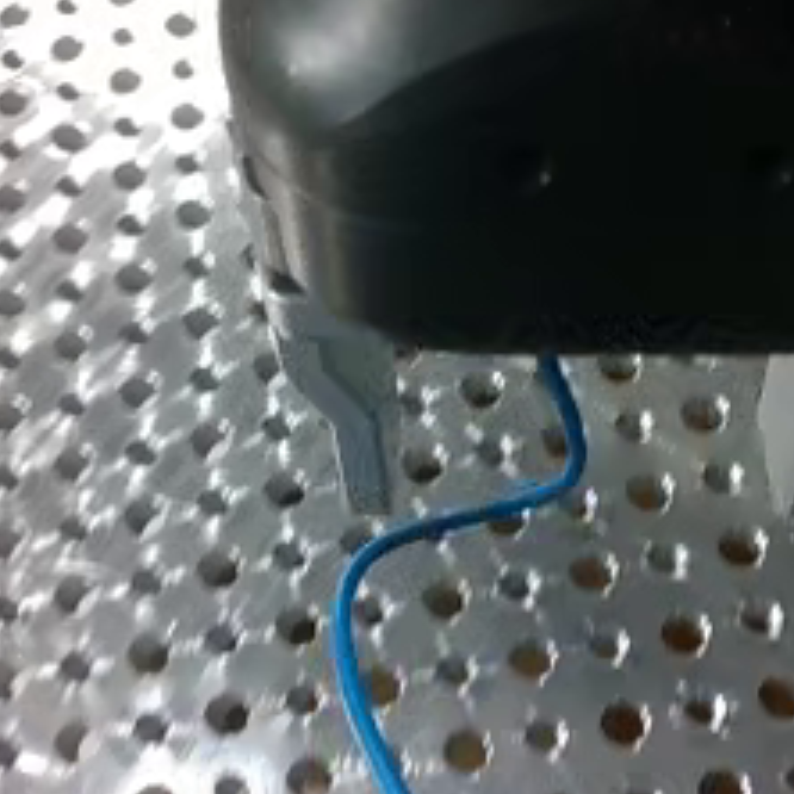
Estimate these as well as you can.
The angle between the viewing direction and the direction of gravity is 27°.
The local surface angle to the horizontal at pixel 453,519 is 0°.
